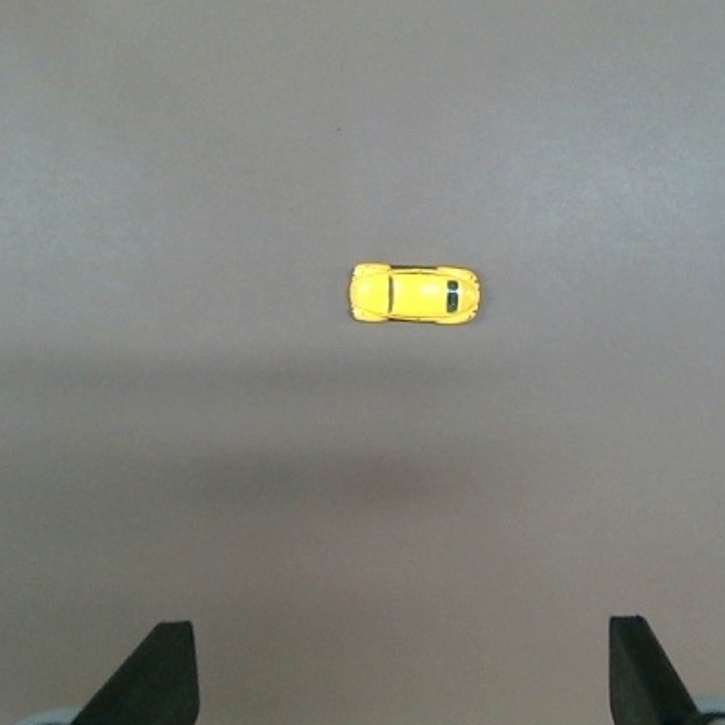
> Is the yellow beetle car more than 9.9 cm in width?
No
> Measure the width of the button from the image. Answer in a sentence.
I can't see the button here.
